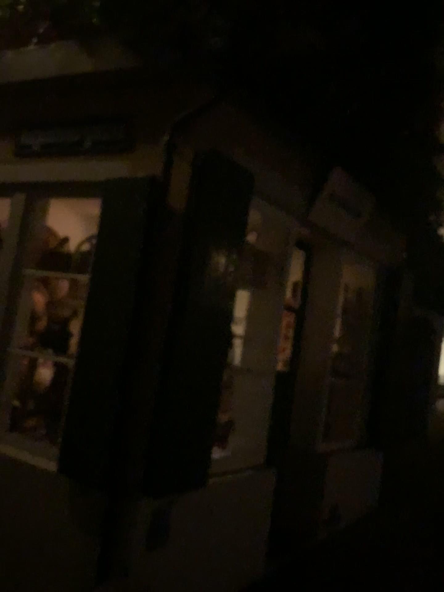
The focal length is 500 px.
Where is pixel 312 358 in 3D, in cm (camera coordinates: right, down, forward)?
(74, 56, 409)

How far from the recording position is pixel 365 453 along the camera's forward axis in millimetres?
4453

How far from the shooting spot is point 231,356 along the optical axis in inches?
135

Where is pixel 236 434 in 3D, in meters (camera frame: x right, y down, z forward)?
(0.10, 0.99, 3.44)

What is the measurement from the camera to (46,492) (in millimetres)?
2607

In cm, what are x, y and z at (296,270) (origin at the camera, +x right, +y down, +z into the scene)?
(57, -15, 387)

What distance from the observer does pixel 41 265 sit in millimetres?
3023

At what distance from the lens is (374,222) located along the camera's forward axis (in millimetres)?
4312

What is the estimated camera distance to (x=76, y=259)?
118 inches

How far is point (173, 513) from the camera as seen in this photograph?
2.54 meters

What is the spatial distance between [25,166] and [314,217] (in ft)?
6.41

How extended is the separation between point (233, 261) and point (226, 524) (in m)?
1.53

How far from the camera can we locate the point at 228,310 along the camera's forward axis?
8.78 feet

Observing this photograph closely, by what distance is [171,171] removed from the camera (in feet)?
8.21
